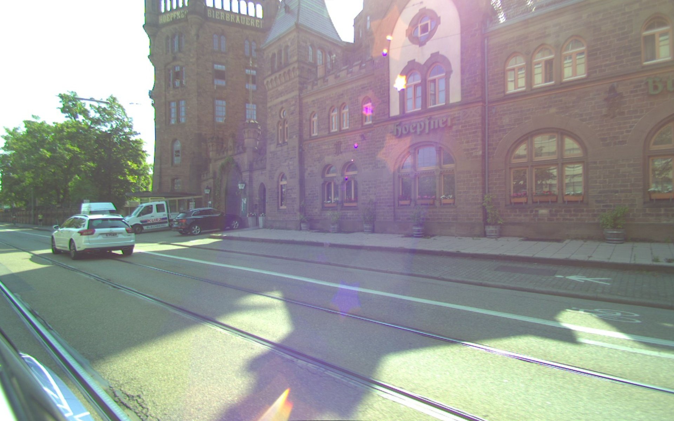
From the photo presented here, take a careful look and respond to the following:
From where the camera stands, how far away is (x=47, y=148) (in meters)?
48.2

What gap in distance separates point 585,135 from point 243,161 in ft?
69.4

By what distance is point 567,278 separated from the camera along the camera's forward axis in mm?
7559

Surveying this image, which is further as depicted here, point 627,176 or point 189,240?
point 189,240

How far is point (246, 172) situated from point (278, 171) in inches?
162

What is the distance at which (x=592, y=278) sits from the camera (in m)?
7.40

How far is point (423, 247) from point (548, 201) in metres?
5.07

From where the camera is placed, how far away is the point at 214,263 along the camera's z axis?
35.0 feet

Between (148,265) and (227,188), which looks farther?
(227,188)

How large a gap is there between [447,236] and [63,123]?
59890 millimetres

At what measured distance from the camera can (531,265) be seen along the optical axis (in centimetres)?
894

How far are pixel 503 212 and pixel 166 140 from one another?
31.9 metres

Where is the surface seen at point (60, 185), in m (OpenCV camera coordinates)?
(-37.37, -3.27, 48.31)

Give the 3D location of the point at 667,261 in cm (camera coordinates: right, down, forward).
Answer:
(753, 113, 787)

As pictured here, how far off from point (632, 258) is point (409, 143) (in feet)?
29.6

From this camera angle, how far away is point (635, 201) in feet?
35.8

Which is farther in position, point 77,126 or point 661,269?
point 77,126

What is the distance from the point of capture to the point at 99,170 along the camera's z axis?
55.9 meters

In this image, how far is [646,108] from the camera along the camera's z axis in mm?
10738

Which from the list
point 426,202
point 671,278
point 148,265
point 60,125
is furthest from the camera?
point 60,125

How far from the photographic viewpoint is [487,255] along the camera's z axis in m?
9.97

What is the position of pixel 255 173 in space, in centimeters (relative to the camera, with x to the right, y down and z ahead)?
(-547, -250, 2495)

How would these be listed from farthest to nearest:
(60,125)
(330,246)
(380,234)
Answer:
(60,125)
(380,234)
(330,246)
